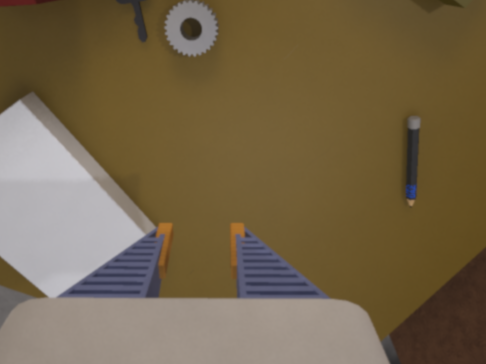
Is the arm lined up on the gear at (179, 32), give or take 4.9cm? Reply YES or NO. NO
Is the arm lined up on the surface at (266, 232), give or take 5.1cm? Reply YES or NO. NO
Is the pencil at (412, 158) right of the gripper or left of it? Right
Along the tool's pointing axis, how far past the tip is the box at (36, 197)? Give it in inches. 4.7in
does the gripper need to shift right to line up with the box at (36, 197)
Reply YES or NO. NO
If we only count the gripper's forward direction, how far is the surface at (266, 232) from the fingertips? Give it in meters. 0.134m
